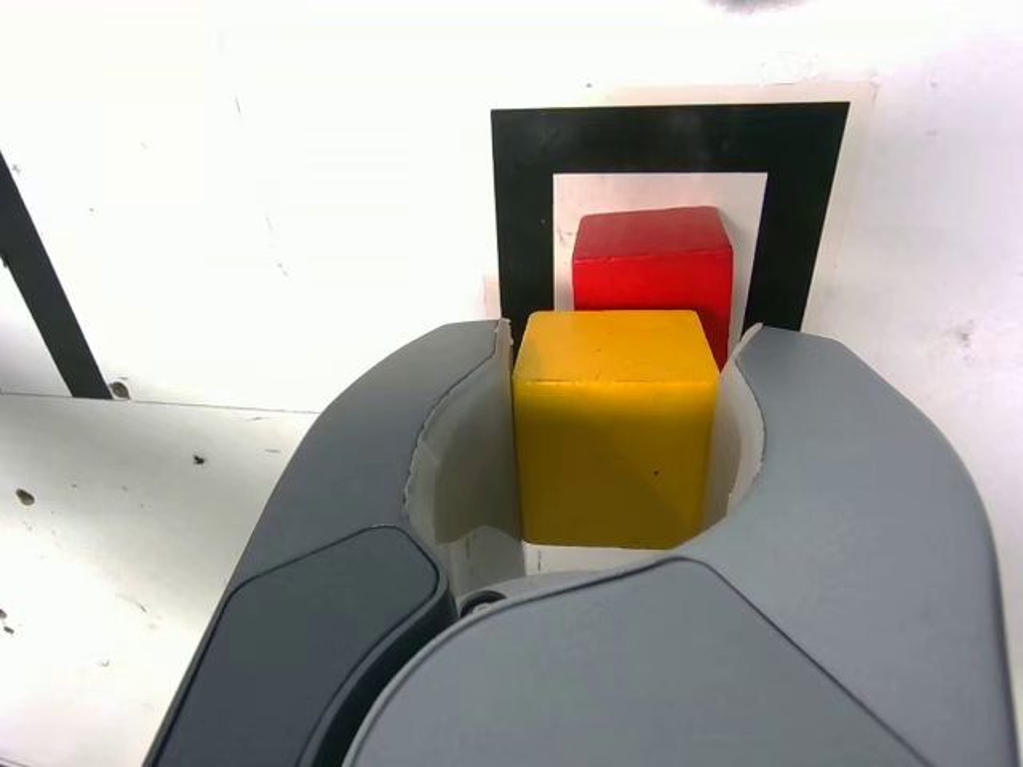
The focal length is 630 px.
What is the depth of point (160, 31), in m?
0.183
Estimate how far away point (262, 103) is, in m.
0.189
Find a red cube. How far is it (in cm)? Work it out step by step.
Location: (654, 261)
Edges: (571, 285), (732, 285)
Apparent span = 732 − 571 = 161 px
Real span ≈ 4.0 cm
Depth = focal length × real span ÷ apparent span = 630 × 4.0 ÷ 161 = 15.7 cm
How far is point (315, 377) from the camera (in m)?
0.239
